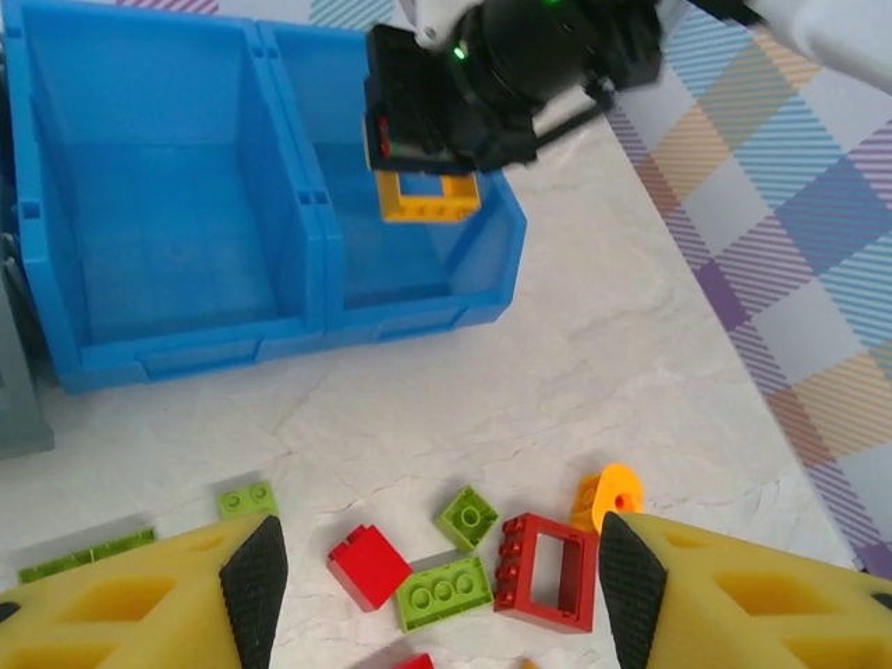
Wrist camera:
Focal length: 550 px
What's the depth of the lime green studded plastic brick at 255,498 in this frame? Around 33.0 centimeters.
Relative to the gripper, how far over to the left or right is the lime green studded plastic brick at 255,498? Left: 11.1 centimeters.
